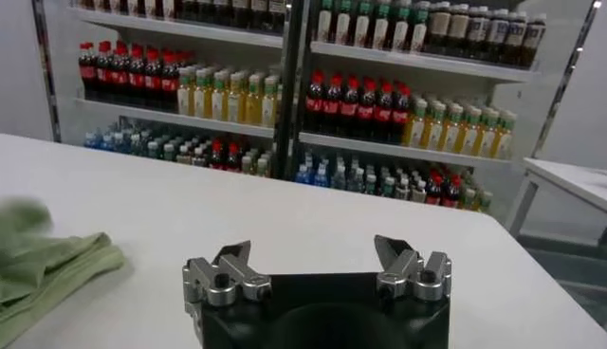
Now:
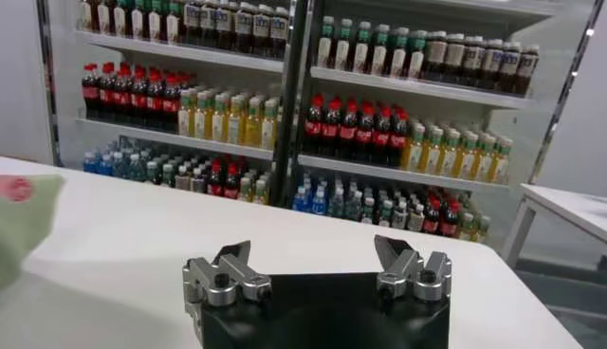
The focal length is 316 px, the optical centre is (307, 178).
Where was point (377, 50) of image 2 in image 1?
[379, 23]
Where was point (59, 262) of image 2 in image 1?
[64, 232]
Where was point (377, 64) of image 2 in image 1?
[379, 37]
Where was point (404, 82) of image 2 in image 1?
[406, 57]
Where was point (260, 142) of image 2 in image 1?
[260, 120]
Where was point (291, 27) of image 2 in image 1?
[289, 3]
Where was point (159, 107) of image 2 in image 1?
[158, 86]
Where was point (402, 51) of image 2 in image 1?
[404, 24]
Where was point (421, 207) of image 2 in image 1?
[423, 183]
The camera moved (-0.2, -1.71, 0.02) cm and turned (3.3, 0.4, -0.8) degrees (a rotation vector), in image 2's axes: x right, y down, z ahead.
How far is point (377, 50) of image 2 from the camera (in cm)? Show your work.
Match in image 1: (379, 23)
Lens distortion: small
Without the rotation = (379, 23) rotated by (-3.3, -0.4, 0.8) degrees = (377, 46)
Shift in y = 46 − 50 = -4 px, too small to triangulate
Estimated depth ≈ 123.1 cm
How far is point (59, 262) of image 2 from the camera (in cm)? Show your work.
Match in image 1: (64, 232)
Lens distortion: small
Without the rotation = (64, 232) rotated by (-3.3, -0.4, 0.8) degrees = (57, 248)
Shift in y = 248 − 262 = -14 px
Pixels from centre = 248 − 178 = 70 px
Depth = (focal length × move down − pixels from centre × move ahead) / shift = (316 × (-1.71) − 70 × 0.02) / (-14) = (-540.36 − 1.4) / (-14) = -541.76 / (-14) = 38.7 cm
